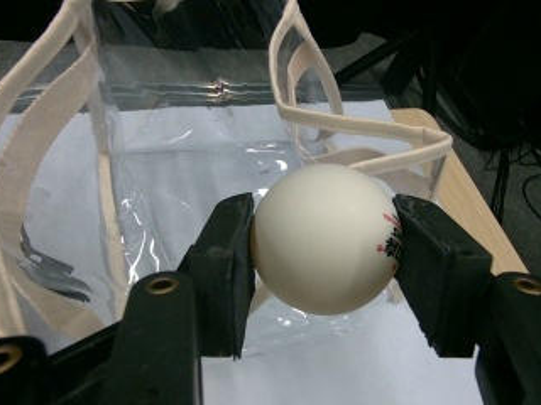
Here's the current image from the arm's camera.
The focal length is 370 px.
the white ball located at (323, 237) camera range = 8.3cm.
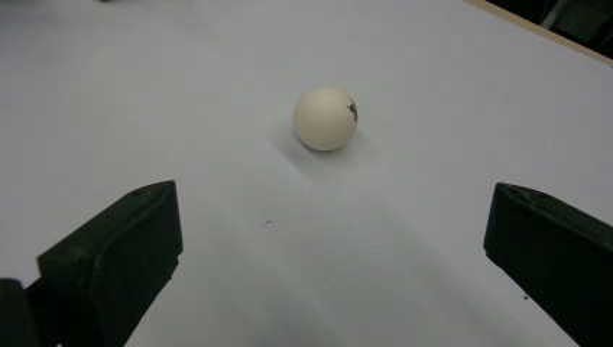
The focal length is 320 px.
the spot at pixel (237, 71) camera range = 24.3cm.
